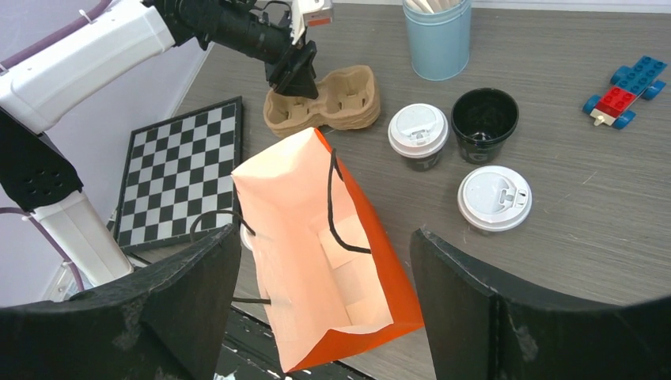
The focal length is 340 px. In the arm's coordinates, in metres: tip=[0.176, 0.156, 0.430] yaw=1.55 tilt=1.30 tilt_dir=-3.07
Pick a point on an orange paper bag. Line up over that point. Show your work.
Orange paper bag: at (300, 205)
Where the gripper would land: (389, 288)
Offset right in the picture ≈ -0.129 m
Offset up in the picture ≈ 0.130 m
Picture right, in the arm's axes = (cos(yaw), sin(yaw)) = (cos(1.55), sin(1.55)) = (0.021, 1.000)
Picture up, in the arm's axes = (-sin(yaw), cos(yaw)) = (-1.000, 0.021)
Move = offset right * picture right + offset up * picture up = -0.129 * (0.021, 1.000) + 0.130 * (-1.000, 0.021) = (-0.133, -0.126) m
Target = tip + move = (0.176, 0.156) + (-0.133, -0.126) = (0.043, 0.030) m
Length of the move = sqrt((-0.133)^2 + (-0.126)^2) = 0.183 m
Lined up before moving (within 0.02 m)? 0.183 >= 0.02, so no
